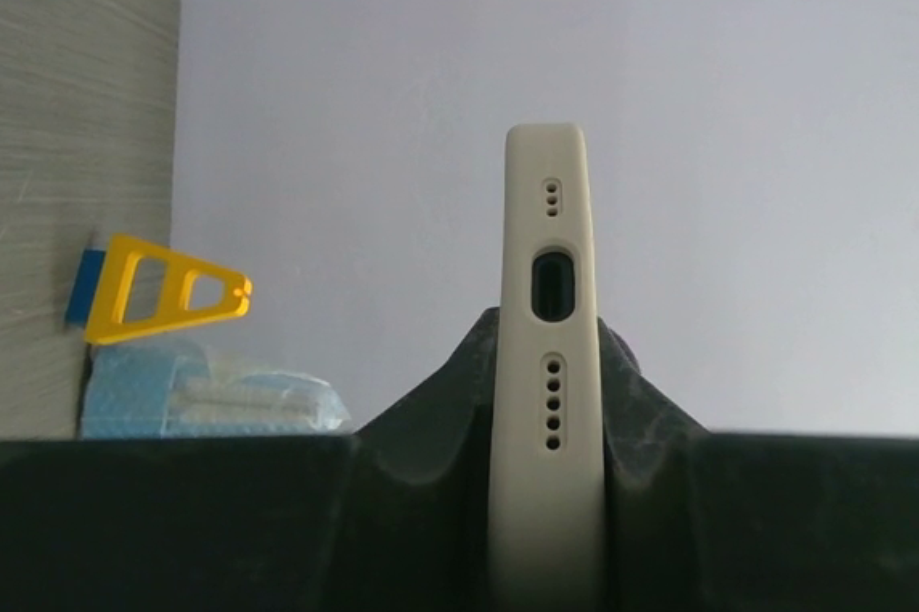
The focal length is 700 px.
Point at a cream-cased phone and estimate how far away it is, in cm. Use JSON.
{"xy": [547, 469], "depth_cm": 8.0}
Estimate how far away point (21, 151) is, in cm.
51.8
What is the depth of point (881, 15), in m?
0.846
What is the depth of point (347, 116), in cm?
80.8
